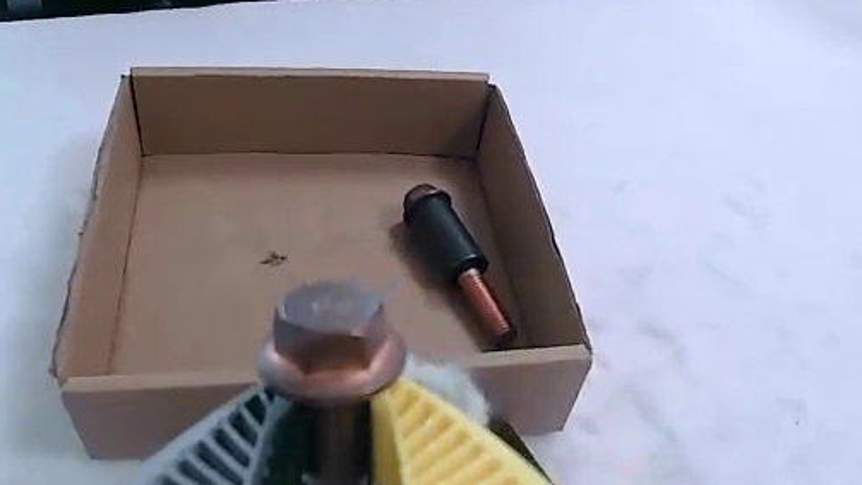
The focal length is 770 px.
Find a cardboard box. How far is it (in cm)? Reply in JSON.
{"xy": [95, 252], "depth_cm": 26.5}
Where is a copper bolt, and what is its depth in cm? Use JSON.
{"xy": [329, 341], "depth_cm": 11.1}
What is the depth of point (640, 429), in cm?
26.3
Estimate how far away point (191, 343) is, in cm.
28.0
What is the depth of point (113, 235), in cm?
29.2
